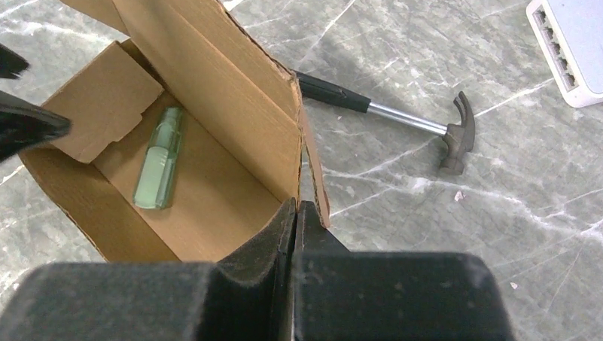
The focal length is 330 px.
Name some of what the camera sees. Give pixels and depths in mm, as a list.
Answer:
- paper box (214, 87): 172 mm
- hammer (409, 120): 259 mm

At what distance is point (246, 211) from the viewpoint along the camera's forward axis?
0.263 metres

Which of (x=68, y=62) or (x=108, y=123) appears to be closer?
(x=108, y=123)

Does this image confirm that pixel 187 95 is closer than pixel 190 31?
No

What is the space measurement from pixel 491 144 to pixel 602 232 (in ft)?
0.343

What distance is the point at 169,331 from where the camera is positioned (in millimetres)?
30

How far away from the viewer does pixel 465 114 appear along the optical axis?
25.5 cm

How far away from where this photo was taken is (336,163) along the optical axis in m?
0.268

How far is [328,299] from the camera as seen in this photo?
3.1cm

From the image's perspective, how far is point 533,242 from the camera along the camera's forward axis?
244 millimetres

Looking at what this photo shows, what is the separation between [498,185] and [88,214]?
31.1cm

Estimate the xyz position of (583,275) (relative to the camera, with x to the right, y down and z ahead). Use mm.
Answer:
(213, 80, 237)

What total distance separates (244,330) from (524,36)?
0.337 meters

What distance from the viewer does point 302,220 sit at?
11.3 cm

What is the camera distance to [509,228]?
0.812 ft

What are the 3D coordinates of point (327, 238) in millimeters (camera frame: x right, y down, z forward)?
(8, 20, 96)

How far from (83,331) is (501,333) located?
3.8 centimetres
